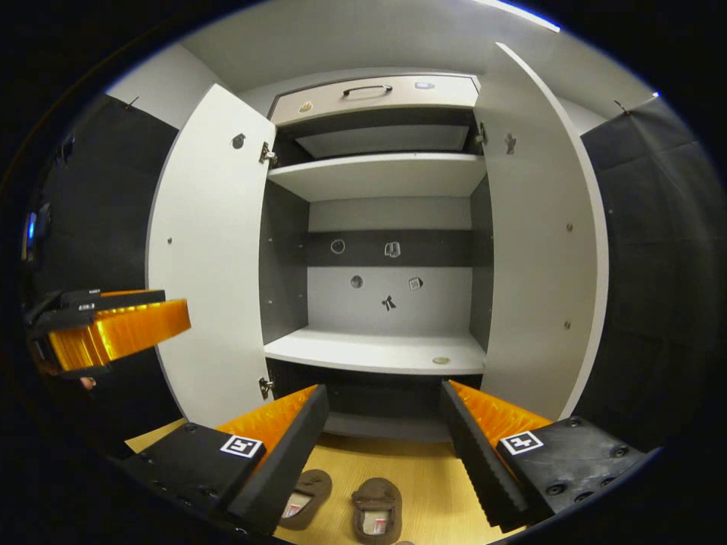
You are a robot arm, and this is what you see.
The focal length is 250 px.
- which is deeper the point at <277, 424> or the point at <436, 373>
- The point at <436, 373>.
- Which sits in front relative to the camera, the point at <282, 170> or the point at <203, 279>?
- The point at <203, 279>.
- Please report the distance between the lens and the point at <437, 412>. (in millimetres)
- Roughly 463 mm.
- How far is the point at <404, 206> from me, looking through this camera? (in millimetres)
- Roughly 699 mm.
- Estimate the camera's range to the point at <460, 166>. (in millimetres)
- Roughly 448 mm.
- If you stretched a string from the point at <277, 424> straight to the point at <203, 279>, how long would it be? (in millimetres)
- Roughly 339 mm.
